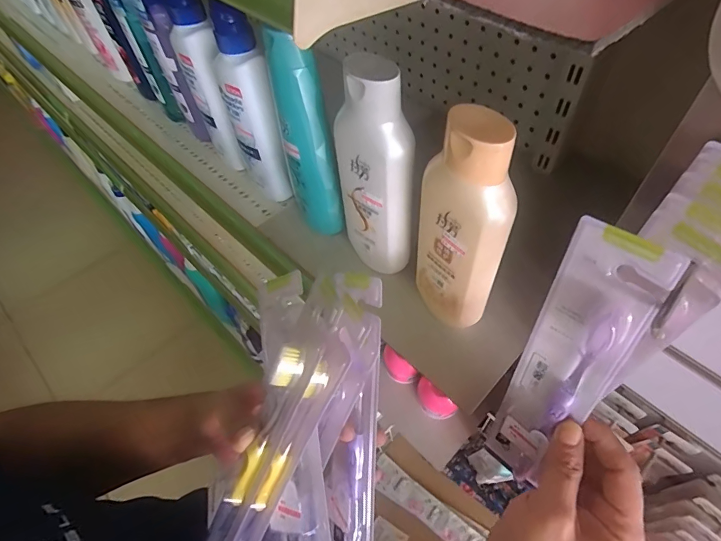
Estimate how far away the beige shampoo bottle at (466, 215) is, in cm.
31.8
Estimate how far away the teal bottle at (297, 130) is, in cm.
39.8
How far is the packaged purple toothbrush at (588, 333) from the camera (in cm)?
26.8
